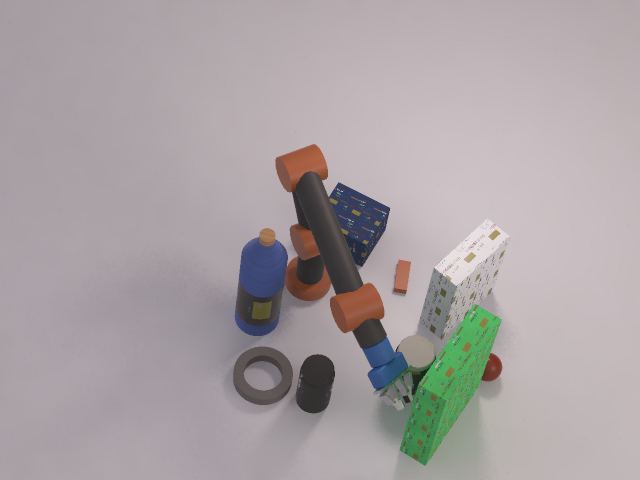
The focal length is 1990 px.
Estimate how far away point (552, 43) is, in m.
4.36
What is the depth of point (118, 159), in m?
4.11
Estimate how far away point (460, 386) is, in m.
3.64
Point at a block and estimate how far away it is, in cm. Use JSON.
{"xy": [402, 276], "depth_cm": 400.3}
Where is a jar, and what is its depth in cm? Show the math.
Pixel: (315, 383)
Edges: (298, 380), (332, 387)
Span in pixels = sqrt((332 - 298)**2 + (387 - 380)**2) = 35 px
Real span ~ 6.6 cm
Depth = focal length * real span / span in pixels = 1990 * 6.6 / 35 = 375.3 cm
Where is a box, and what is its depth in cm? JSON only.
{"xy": [464, 278], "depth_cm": 378.3}
